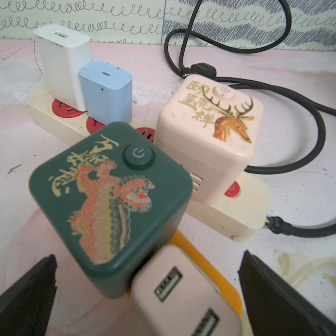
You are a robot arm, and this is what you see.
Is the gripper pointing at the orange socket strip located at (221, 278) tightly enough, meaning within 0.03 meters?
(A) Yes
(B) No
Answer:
(B) No
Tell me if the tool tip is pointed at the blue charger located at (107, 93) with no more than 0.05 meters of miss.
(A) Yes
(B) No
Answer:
(B) No
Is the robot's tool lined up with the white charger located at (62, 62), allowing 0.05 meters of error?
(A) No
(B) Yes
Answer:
(A) No
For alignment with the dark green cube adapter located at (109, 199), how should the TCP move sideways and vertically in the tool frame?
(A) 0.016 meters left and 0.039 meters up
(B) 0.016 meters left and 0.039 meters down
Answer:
(A) 0.016 meters left and 0.039 meters up
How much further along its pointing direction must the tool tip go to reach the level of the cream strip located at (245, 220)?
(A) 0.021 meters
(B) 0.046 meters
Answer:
(B) 0.046 meters
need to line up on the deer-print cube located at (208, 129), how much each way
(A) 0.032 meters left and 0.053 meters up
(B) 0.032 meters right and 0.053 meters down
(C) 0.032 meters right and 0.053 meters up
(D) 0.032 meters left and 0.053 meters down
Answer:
(C) 0.032 meters right and 0.053 meters up
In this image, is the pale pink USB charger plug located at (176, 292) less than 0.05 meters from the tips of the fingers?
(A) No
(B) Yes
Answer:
(B) Yes
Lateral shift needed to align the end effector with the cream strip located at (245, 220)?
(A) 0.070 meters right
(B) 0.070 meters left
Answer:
(A) 0.070 meters right
